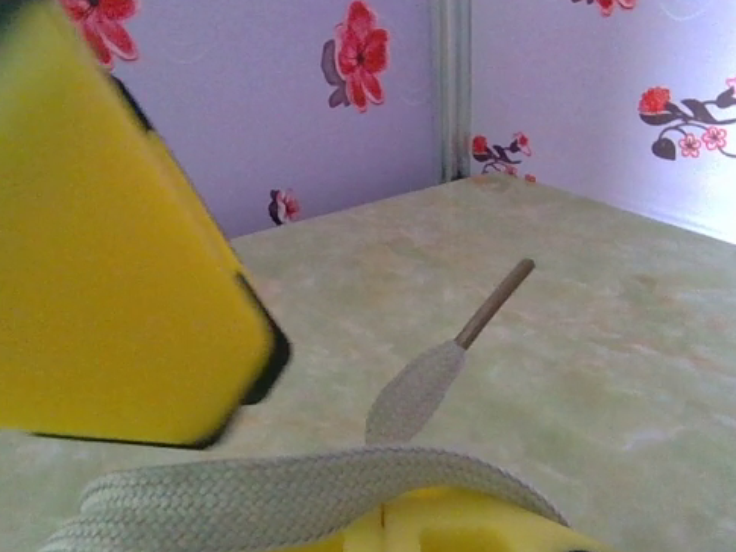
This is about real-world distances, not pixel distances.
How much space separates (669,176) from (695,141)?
3.9 cm

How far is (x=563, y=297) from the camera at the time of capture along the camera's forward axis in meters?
0.422

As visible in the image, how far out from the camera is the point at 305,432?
1.029 ft

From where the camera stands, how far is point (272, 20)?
59.7 centimetres

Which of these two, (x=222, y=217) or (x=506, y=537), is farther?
(x=222, y=217)

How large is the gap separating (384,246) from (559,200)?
0.201 meters

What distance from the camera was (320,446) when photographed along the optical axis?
0.995 feet

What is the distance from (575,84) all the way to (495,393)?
38.2cm

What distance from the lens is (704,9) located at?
45.4 cm

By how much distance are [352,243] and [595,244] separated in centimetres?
21.0

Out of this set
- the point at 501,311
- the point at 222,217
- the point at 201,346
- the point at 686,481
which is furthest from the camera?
the point at 222,217

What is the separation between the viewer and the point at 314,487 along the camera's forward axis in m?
0.064

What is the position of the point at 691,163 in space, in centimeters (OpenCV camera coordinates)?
(27.5, -9.6, 49.7)

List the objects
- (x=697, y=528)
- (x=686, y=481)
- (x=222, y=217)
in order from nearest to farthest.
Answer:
1. (x=697, y=528)
2. (x=686, y=481)
3. (x=222, y=217)

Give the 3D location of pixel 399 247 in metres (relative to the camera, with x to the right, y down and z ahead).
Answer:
(0.028, -0.025, 0.524)

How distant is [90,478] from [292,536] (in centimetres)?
27.3

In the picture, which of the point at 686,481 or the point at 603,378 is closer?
the point at 686,481

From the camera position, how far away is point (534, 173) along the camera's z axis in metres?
0.658

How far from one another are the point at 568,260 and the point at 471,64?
1.083 ft

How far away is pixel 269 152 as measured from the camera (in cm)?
64.6

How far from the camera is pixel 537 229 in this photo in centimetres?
53.9

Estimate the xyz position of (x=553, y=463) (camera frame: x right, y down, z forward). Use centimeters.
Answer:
(8.8, 8.9, 28.2)

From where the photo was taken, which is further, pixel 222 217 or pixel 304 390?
pixel 222 217
